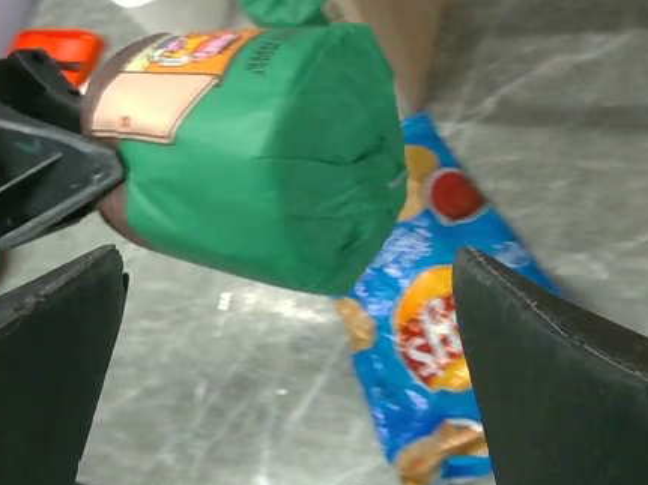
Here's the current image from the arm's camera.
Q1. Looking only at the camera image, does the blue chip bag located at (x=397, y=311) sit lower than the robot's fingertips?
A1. yes

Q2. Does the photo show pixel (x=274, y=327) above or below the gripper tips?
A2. below

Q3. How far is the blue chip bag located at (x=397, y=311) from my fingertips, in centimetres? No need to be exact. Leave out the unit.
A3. 36

